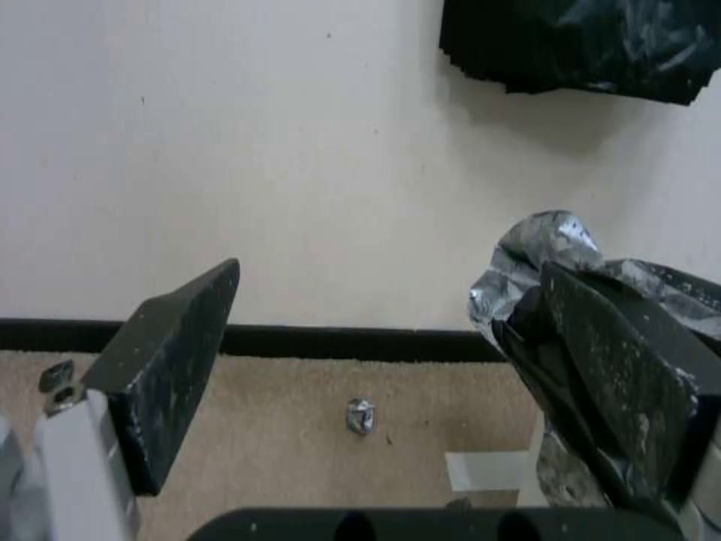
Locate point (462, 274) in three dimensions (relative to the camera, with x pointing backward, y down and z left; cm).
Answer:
(-65.0, 0.1, -17.8)

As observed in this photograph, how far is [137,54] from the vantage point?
1.599 ft

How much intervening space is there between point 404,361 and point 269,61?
0.46 m

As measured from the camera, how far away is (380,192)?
58.1cm

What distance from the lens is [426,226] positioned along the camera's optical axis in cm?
61.0

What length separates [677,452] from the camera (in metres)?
0.07

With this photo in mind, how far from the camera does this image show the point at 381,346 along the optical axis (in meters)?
0.70

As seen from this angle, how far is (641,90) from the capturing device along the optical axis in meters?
0.44

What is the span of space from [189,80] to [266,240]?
8.16 inches

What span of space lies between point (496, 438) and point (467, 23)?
0.47 meters

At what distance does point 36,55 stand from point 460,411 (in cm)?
74.1

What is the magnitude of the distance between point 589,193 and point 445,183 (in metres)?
0.23

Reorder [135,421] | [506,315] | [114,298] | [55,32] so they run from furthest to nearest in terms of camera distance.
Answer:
[114,298] → [55,32] → [506,315] → [135,421]

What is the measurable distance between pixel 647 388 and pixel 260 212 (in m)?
0.56

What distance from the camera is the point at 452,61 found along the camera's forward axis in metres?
0.48

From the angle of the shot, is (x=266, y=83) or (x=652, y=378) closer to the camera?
(x=652, y=378)

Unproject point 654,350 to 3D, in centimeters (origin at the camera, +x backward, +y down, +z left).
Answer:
(-7.9, 1.2, -6.3)

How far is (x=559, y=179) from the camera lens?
22.72 inches

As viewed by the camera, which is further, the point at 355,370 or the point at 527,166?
the point at 355,370

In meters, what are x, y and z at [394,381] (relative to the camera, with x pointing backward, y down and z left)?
(-0.682, 0.149, -0.062)

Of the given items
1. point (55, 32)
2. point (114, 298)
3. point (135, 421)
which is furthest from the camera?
point (114, 298)

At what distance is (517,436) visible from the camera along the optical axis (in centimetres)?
61.7
